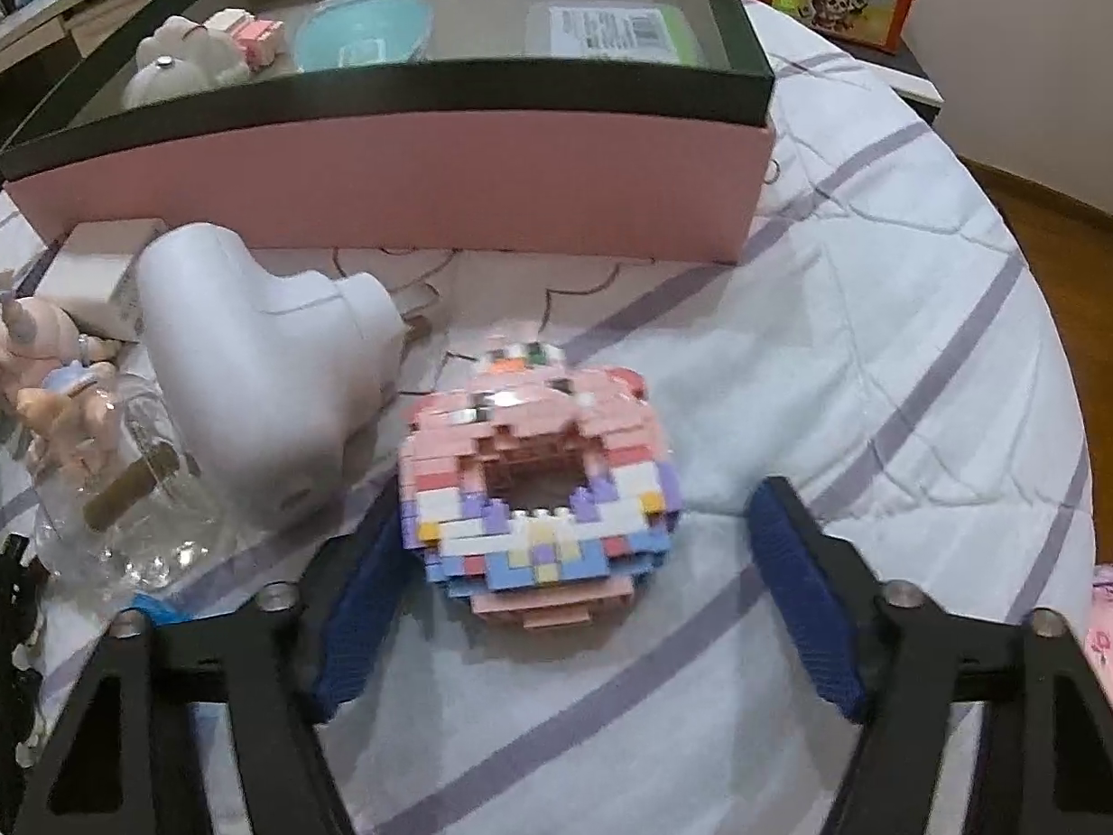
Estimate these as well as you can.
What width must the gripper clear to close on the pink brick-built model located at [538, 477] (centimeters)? Close to 4.8 centimeters.
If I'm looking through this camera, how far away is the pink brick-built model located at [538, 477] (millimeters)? Its depth is about 111 millimeters.
